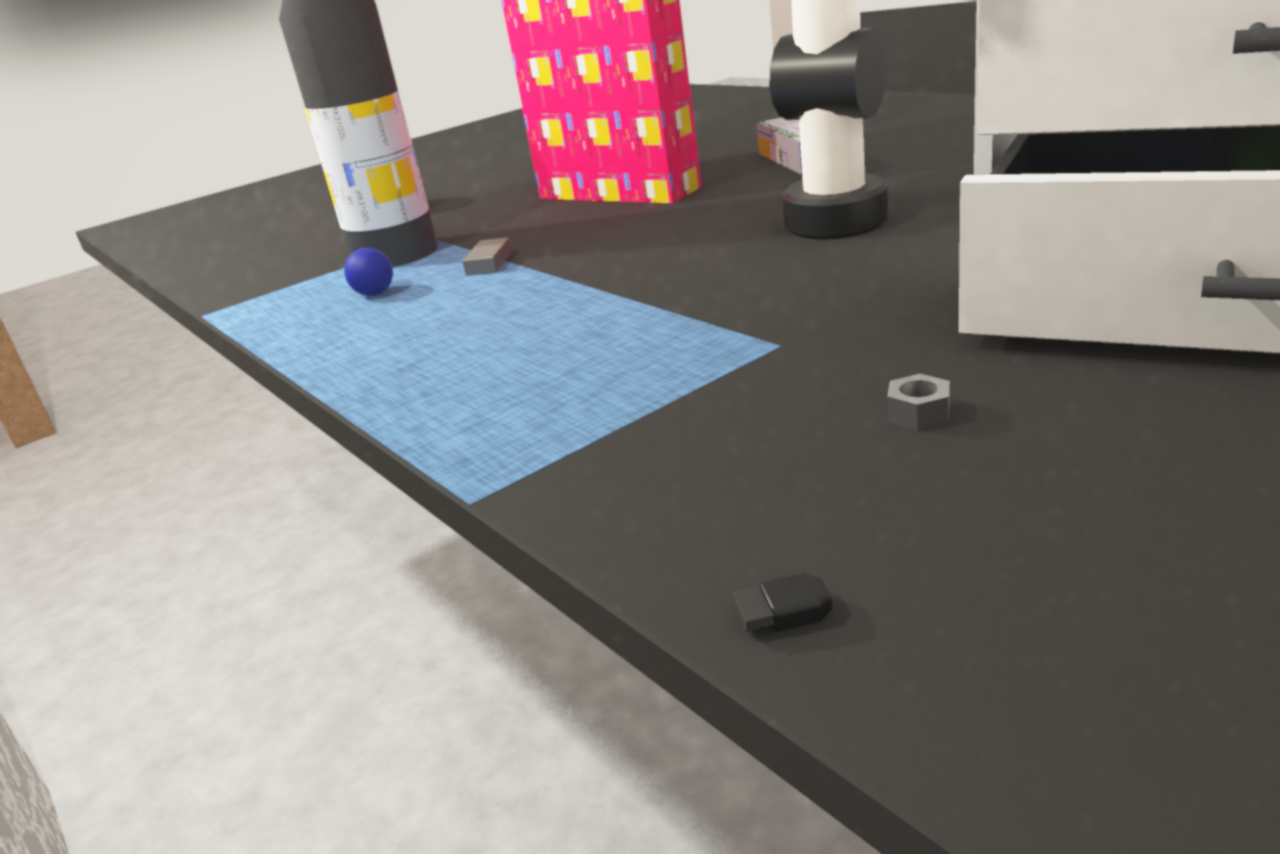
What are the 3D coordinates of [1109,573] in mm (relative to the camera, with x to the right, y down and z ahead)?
(196, 61, 400)

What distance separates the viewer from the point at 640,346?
68.0 centimetres

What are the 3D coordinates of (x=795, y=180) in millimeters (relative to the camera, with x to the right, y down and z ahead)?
(164, -260, 1008)

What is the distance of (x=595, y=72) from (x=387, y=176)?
0.240 meters

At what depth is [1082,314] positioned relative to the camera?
55.3cm

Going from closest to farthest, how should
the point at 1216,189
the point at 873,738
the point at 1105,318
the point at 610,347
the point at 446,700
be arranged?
the point at 873,738
the point at 1216,189
the point at 1105,318
the point at 610,347
the point at 446,700

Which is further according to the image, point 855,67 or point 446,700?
point 446,700

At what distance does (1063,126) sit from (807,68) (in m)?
0.274

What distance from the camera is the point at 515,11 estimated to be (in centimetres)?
99.6

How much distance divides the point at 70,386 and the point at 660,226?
2.925 meters

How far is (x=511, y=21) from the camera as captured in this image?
1005 mm

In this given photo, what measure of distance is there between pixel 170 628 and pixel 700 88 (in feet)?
4.682

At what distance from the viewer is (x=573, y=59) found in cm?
98.3

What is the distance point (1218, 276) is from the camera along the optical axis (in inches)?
19.05

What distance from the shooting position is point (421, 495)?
576 mm

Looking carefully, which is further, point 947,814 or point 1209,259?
point 1209,259

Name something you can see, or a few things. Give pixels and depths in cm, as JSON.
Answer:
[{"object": "ball", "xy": [368, 272], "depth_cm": 84.5}]

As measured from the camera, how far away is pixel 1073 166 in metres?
0.683
